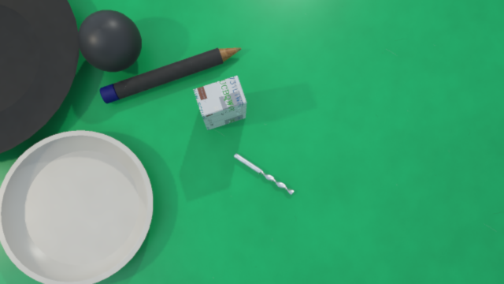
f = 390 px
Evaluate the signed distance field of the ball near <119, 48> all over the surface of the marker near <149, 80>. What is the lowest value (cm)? 0.9 centimeters
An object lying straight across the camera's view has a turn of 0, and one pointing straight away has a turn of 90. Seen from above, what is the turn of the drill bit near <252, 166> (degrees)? 33°
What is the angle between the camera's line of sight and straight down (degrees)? 10°
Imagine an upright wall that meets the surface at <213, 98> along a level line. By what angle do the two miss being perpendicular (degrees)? 0°
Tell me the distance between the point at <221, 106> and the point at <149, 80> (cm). 9.2 centimeters
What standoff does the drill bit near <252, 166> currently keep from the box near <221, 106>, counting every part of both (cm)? 3.1 centimeters
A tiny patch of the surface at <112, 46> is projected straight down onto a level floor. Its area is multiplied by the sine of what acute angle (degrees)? 51°
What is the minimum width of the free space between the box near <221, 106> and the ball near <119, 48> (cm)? 7.1 centimeters
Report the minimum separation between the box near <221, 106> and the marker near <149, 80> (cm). 3.2 centimeters
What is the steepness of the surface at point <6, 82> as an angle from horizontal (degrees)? 0°
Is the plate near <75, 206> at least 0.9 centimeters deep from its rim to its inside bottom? yes
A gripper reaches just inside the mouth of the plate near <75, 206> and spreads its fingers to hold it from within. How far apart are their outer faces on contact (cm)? 13.0 centimeters
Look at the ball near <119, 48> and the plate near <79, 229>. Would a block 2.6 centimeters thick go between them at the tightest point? yes
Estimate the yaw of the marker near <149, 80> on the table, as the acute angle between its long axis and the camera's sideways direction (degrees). 21°
